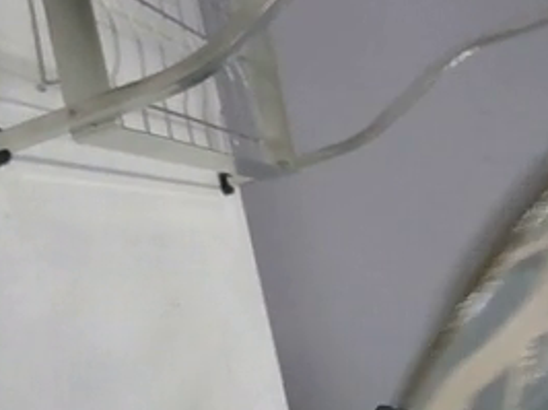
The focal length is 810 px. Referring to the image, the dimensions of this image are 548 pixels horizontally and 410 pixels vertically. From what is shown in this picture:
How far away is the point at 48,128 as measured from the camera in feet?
1.44

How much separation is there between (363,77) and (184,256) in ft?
1.03

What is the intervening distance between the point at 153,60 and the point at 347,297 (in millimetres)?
344

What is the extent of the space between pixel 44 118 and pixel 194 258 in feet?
0.96

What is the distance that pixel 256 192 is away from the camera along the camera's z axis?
0.92 m

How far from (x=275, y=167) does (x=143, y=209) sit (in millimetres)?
185

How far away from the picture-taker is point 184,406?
0.62 metres

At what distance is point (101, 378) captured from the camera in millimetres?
511

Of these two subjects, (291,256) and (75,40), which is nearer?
(75,40)

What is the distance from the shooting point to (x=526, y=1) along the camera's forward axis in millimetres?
861

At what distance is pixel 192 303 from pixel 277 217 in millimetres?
247

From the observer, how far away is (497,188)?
2.839 feet

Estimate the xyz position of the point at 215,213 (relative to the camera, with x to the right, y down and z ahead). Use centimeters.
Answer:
(-5.7, 0.8, 78.8)

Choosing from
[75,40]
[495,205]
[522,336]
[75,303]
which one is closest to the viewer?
[522,336]

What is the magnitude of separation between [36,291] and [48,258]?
3.0 cm

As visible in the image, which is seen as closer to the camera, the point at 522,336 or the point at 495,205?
the point at 522,336

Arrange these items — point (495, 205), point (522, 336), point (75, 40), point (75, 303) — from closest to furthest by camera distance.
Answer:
point (522, 336), point (75, 40), point (75, 303), point (495, 205)

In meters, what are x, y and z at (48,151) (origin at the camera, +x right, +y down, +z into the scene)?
(-0.145, -0.035, 0.518)

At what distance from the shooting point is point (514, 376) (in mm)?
270

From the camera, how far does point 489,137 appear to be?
868 mm

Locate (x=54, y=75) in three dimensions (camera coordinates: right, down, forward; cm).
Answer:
(-14.8, -8.8, 54.9)

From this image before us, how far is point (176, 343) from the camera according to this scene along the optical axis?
2.081 ft
